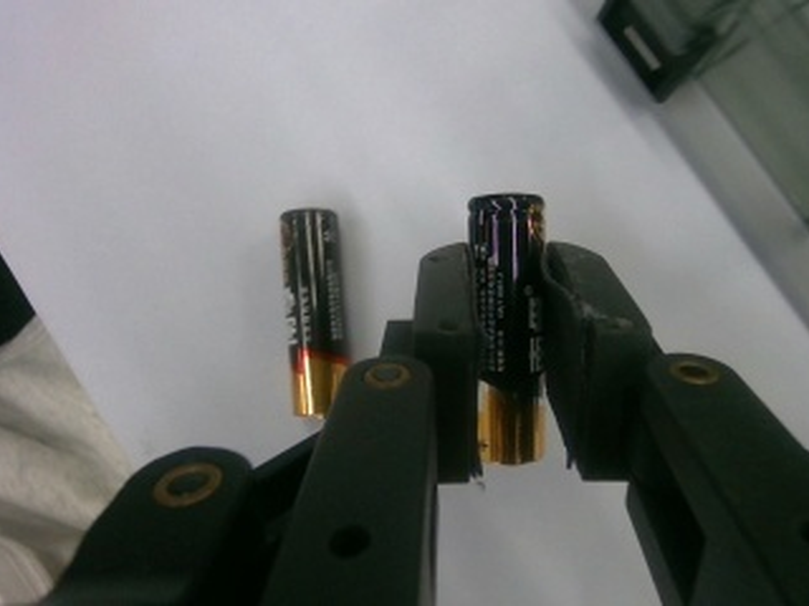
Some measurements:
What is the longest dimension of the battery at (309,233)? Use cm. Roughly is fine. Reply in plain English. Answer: I'd say 5 cm.
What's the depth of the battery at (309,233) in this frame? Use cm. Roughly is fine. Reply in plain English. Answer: Around 13 cm.
